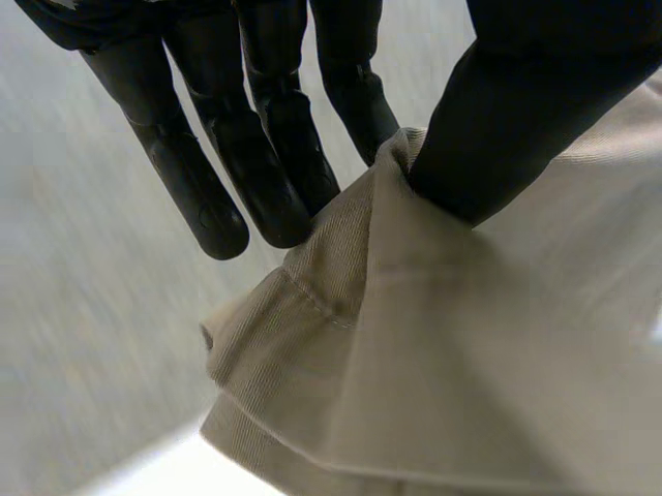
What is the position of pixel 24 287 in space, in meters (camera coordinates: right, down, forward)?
(-0.400, 0.047, 0.522)

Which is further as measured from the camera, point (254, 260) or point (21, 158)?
point (254, 260)

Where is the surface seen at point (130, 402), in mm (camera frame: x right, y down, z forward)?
(-288, 216, 577)

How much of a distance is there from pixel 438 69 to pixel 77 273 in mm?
755

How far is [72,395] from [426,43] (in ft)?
2.858

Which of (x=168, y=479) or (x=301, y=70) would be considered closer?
(x=168, y=479)

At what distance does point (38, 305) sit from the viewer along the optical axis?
52.9cm

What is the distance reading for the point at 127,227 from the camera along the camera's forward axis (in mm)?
577

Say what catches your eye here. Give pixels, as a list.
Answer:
- beige cloth (465,362)

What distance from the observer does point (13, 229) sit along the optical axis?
0.518 meters

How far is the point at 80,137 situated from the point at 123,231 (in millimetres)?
139

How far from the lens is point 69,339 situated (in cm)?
54.4

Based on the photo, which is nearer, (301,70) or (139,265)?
(139,265)

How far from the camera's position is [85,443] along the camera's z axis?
551 millimetres

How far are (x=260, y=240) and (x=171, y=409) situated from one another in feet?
0.949

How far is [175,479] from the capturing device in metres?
0.492

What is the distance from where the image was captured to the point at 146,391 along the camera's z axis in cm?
58.6

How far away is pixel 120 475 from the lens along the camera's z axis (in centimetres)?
56.0
